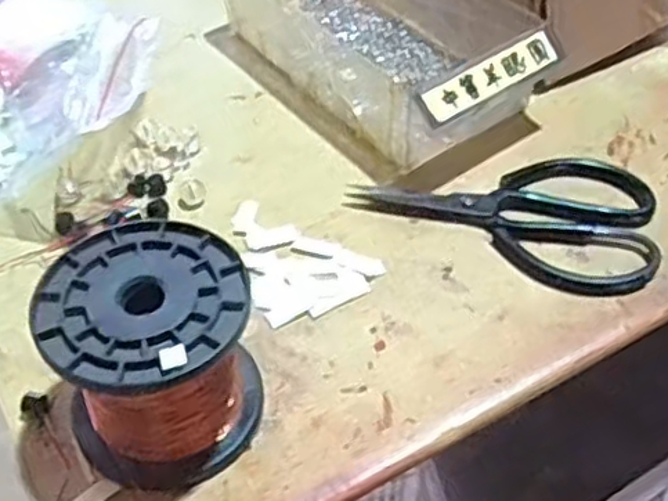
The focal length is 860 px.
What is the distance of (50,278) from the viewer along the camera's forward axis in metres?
0.396

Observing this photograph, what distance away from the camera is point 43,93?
598 millimetres

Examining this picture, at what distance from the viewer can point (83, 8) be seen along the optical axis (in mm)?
696

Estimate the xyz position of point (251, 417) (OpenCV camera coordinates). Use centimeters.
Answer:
(-4.2, 8.4, 43.3)

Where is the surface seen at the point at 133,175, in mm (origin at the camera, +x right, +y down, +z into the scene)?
(-132, -50, 565)

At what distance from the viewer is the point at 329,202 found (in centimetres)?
54.7

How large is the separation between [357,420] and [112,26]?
31.0cm

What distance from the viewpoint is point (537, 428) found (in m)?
1.165

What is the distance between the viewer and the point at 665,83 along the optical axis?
63.9 cm

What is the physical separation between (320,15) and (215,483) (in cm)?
40.3

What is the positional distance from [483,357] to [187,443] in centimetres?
16.5

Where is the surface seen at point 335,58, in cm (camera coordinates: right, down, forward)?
(0.1, -14.1, 63.0)

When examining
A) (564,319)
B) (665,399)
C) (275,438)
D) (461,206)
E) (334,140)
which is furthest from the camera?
(665,399)

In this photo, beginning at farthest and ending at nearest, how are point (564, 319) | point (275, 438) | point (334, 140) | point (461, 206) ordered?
point (334, 140)
point (461, 206)
point (564, 319)
point (275, 438)

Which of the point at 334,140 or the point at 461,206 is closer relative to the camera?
the point at 461,206

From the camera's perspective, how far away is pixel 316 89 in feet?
1.995

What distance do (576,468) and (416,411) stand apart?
31.45 inches

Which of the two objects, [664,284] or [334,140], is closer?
[664,284]

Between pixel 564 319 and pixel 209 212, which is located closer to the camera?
pixel 564 319

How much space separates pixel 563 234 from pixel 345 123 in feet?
0.566

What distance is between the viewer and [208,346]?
36.8 centimetres

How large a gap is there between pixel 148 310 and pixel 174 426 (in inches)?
2.33

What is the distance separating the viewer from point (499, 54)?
21.58 inches
